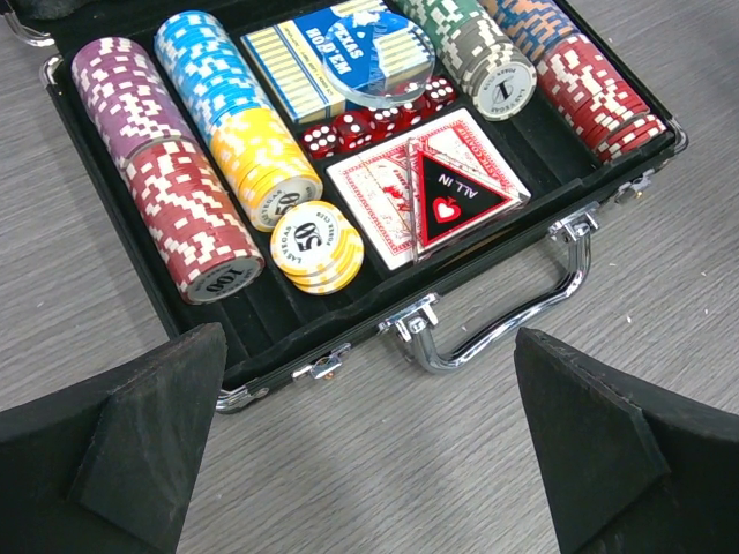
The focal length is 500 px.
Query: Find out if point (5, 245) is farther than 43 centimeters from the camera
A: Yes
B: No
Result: B
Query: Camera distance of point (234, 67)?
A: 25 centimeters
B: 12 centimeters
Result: A
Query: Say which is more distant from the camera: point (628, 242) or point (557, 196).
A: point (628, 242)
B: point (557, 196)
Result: A
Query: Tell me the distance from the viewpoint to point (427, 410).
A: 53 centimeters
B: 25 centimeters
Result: B
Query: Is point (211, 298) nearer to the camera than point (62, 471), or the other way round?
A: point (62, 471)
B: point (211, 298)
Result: A
